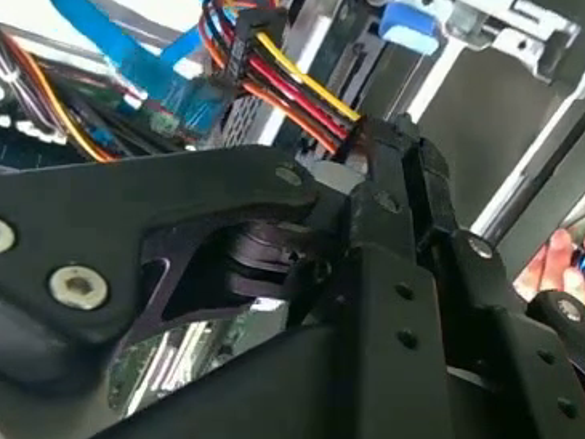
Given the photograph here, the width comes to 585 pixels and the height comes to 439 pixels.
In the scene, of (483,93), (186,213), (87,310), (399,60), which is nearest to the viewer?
(87,310)

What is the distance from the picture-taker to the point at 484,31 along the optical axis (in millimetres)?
185

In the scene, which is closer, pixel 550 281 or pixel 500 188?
pixel 500 188

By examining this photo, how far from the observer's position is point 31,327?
0.07 meters

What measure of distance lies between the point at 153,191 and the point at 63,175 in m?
0.01

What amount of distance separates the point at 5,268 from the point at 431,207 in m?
0.09

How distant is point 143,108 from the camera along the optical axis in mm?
302

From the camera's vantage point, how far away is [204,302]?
11.0cm

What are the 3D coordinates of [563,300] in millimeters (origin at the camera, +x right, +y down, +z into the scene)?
(53, 16, 121)

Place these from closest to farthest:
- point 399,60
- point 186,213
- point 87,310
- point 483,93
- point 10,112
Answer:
point 87,310 < point 186,213 < point 399,60 < point 483,93 < point 10,112

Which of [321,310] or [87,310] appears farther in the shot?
[321,310]

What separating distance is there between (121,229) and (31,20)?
0.915 feet

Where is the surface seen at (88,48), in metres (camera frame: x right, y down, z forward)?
(-0.104, -0.088, 0.334)

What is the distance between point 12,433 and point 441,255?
3.36 inches

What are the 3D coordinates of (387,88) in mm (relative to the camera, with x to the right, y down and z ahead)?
(30, -41, 198)

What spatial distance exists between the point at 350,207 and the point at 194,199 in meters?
0.03

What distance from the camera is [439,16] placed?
17.9cm

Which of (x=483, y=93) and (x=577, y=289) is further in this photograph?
(x=577, y=289)

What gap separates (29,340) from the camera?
69 millimetres

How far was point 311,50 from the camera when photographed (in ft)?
0.63

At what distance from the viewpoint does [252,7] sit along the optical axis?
0.16 metres

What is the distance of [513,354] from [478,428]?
0.01 metres

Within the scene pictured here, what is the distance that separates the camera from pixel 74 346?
0.07 m
